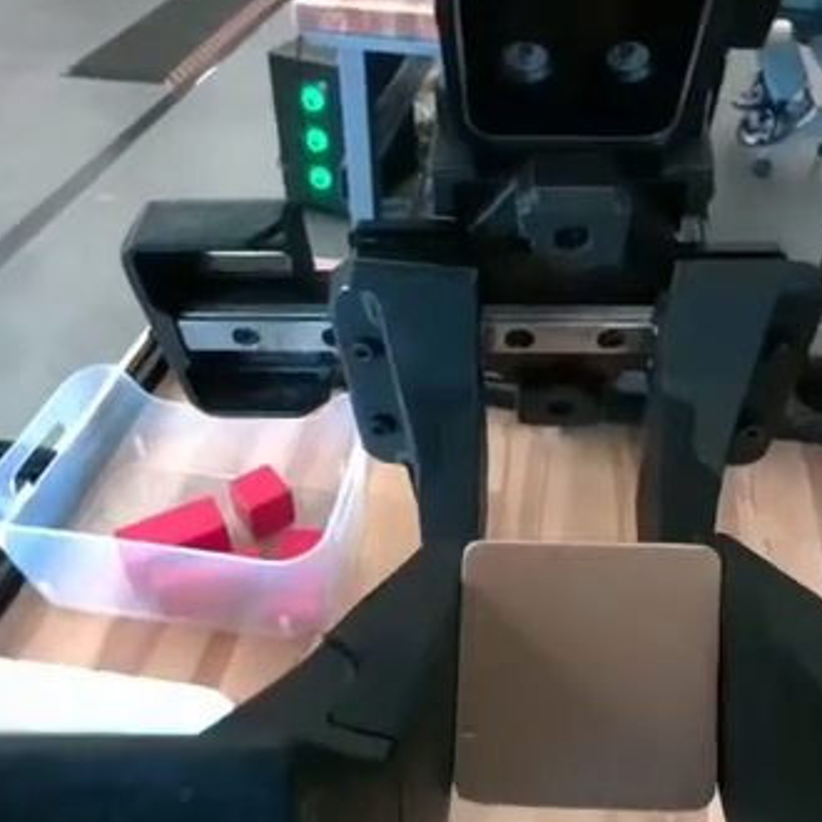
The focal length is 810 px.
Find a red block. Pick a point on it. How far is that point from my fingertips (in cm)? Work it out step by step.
Where the fingertips would meet: at (578, 582), depth ≈ 11.0 cm
Red block: at (262, 496), depth ≈ 49.7 cm
Ahead = object depth - fingertip depth = 49.7 - 11.0 = 38.7 cm
Right of the fingertips ≈ -15.8 cm
Down from the fingertips ≈ 1.5 cm
Distance = √(ahead² + right² + down²) = √(38.7² + (-15.8)² + 1.5²) = 41.8 cm
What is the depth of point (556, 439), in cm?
60.0
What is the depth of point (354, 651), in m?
0.072
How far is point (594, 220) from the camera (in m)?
0.154
